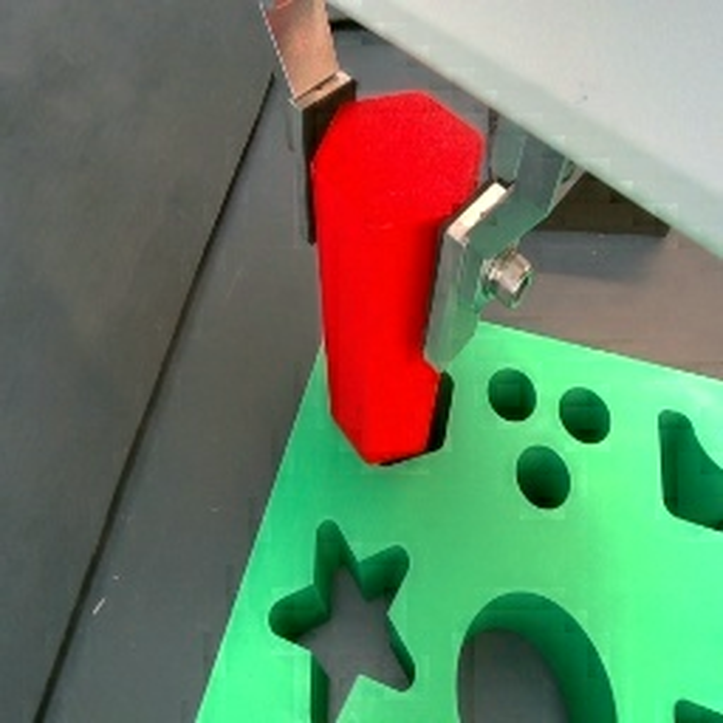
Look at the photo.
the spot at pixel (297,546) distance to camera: 181 millimetres
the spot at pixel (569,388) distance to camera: 202 millimetres
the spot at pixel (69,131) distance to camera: 276 millimetres
